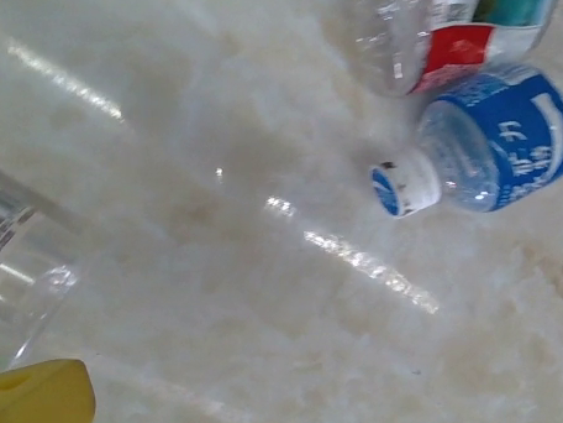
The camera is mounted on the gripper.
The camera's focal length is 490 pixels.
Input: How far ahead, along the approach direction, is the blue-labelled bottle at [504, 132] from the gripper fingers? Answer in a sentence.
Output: In the gripper's forward direction, the gap from the tips to the blue-labelled bottle at [504, 132] measures 13.7 centimetres.
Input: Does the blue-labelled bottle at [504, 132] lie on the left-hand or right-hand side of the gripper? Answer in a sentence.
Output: With the gripper as reference, the blue-labelled bottle at [504, 132] sits to the right.
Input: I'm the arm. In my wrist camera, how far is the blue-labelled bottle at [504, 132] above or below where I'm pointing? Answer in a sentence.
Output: In the wrist camera image, the vertical offset of the blue-labelled bottle at [504, 132] from the gripper's pointing line is 0.9 centimetres up.
